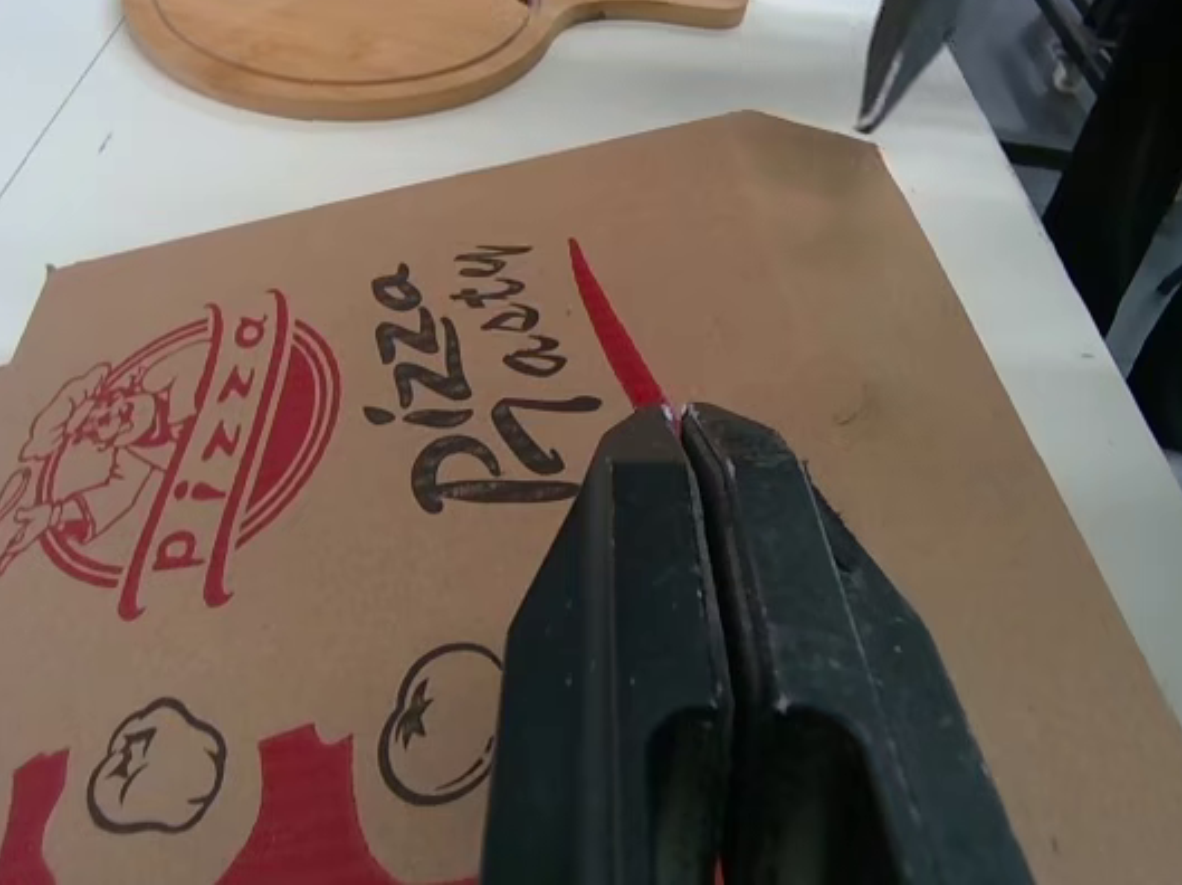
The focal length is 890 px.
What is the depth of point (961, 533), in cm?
12.7
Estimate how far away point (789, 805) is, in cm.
5.9
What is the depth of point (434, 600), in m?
0.132
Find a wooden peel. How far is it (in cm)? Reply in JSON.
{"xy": [334, 14], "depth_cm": 38.7}
